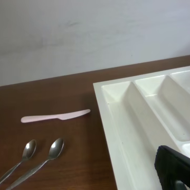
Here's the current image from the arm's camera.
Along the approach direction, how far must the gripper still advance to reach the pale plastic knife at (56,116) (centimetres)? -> 28.2 cm
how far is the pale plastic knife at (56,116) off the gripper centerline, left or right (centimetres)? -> Left by 4.8 cm
